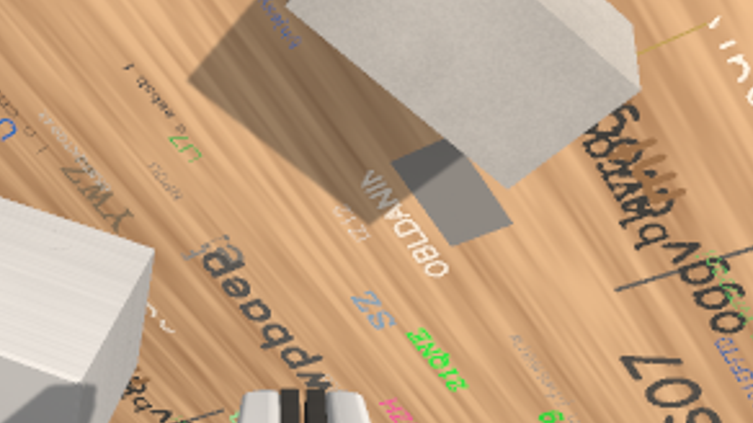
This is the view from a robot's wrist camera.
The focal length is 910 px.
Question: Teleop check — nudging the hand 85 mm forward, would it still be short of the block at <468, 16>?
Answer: No.

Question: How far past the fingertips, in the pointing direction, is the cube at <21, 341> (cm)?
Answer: Approximately 7.7 cm.

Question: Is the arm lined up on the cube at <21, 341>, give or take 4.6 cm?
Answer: No.

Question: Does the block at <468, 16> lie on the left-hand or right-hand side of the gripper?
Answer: Right.

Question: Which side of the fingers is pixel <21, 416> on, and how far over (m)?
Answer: Left: 0.063 m.

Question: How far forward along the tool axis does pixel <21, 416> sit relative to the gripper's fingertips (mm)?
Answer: Approximately 75 mm.

